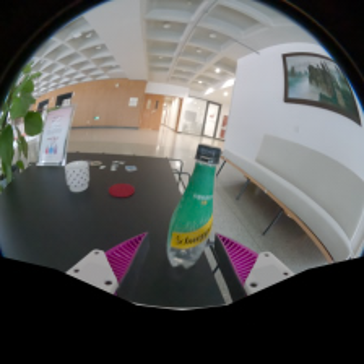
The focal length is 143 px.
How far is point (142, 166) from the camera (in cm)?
69.8
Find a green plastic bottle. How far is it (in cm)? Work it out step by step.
Pixel: (195, 209)
Edge pixels: (179, 203), (213, 212)
Span in the image = √((213 − 179)² + (212 − 203)²) = 35 px
True span ≈ 4.7 cm
Depth = focal length × true span ÷ span in the image = 143 × 4.7 ÷ 35 = 19.2 cm
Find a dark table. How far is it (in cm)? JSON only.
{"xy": [65, 220], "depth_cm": 25.2}
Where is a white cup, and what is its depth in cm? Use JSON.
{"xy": [76, 176], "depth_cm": 35.0}
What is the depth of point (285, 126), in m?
1.620
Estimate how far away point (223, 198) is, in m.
1.391
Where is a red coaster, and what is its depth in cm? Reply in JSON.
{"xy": [120, 190], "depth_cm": 44.3}
